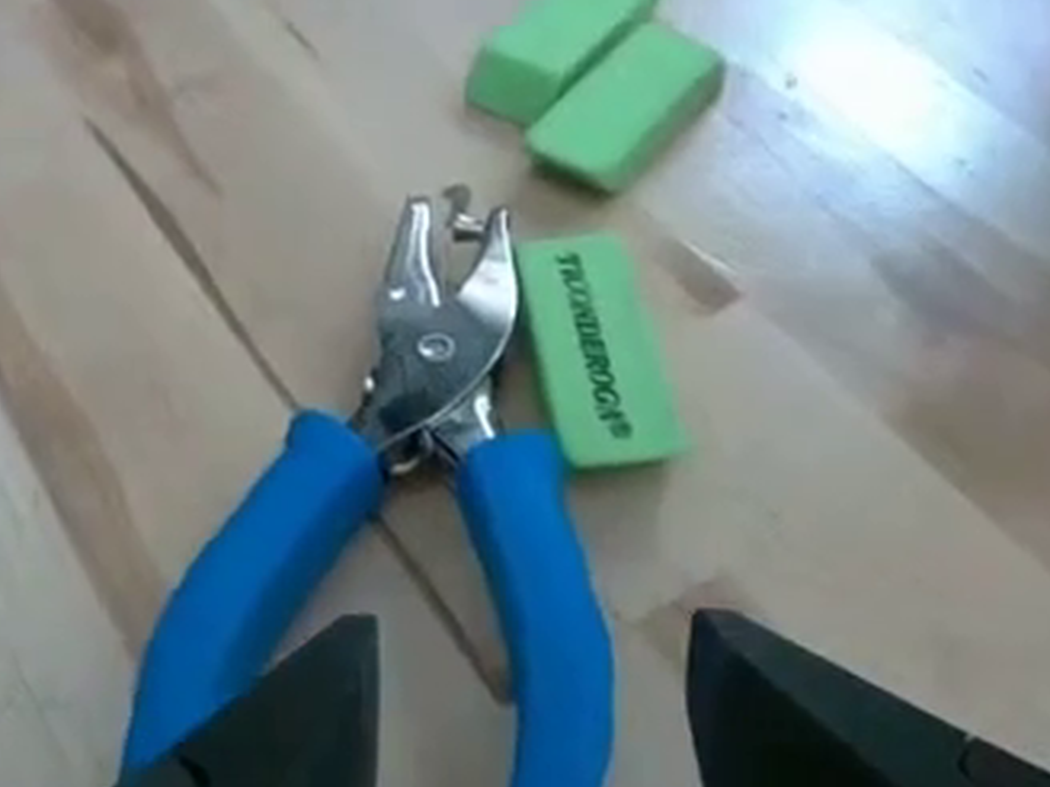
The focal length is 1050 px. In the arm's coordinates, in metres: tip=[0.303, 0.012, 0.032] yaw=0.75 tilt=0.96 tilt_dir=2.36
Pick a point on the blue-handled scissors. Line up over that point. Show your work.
Blue-handled scissors: pixel (536, 612)
Where the gripper would land: (551, 760)
Gap right in the picture ≈ -0.001 m
Gap up in the picture ≈ 0.021 m
Picture right, in the arm's axes = (cos(yaw), sin(yaw)) = (cos(0.75), sin(0.75)) = (0.732, 0.682)
Picture up, in the arm's axes = (-sin(yaw), cos(yaw)) = (-0.682, 0.732)
Move = gap right * picture right + gap up * picture up = -0.001 * (0.732, 0.682) + 0.021 * (-0.682, 0.732) = (-0.015, 0.015) m
Goal = tip + move = (0.303, 0.012) + (-0.015, 0.015) = (0.288, 0.027) m
Distance to move = sqrt((-0.015)^2 + 0.015^2) = 0.021 m
Lined up to begin with (within 0.02 m)? 0.021 >= 0.02, so no
